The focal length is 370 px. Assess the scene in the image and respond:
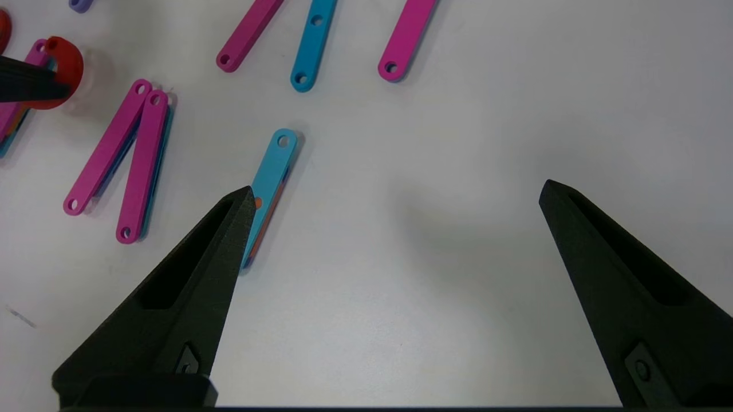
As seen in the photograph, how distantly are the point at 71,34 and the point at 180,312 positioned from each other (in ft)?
1.392

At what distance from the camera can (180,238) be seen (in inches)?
11.63

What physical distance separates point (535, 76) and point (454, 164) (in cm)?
8.4

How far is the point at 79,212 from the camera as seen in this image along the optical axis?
0.306 metres

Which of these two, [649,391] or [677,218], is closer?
[649,391]

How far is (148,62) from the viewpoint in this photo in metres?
0.333

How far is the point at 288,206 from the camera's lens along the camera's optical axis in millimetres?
281

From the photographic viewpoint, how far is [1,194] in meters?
0.341

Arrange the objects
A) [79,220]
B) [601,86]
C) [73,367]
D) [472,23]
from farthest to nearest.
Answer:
[79,220]
[472,23]
[601,86]
[73,367]

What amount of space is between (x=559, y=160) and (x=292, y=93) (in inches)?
8.00

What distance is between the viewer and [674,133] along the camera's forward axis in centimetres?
23.6

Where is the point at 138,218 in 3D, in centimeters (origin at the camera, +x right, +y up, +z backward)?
(-18.2, -0.6, -29.3)

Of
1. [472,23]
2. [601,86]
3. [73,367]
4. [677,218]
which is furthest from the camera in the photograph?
[472,23]

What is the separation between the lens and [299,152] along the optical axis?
28.7 centimetres

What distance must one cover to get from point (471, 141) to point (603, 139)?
8.5cm

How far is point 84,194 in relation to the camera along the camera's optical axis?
30.7 centimetres

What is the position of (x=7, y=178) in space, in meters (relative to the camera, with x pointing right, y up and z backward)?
(-0.335, 0.030, -0.343)

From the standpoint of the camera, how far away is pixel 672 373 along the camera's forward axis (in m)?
0.068

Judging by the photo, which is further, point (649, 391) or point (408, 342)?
point (408, 342)

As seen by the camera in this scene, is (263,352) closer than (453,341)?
No

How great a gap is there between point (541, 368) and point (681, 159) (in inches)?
6.23

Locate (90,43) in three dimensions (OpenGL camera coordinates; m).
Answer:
(-0.266, 0.159, -0.352)

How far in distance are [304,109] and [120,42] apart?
0.204 m
